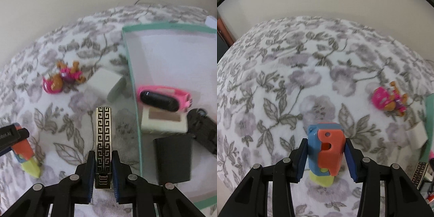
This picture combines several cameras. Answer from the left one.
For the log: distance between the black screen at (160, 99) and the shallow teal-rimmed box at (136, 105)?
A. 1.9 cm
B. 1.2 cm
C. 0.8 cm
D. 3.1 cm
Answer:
D
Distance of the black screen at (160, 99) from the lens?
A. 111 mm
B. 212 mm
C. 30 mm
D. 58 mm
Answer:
A
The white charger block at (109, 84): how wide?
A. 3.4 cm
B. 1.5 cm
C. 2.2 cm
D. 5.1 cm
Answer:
D
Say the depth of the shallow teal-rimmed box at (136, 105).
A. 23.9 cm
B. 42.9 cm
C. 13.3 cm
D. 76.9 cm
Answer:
C
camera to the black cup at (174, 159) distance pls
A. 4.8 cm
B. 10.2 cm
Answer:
B
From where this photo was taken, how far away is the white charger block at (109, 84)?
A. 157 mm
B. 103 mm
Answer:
A
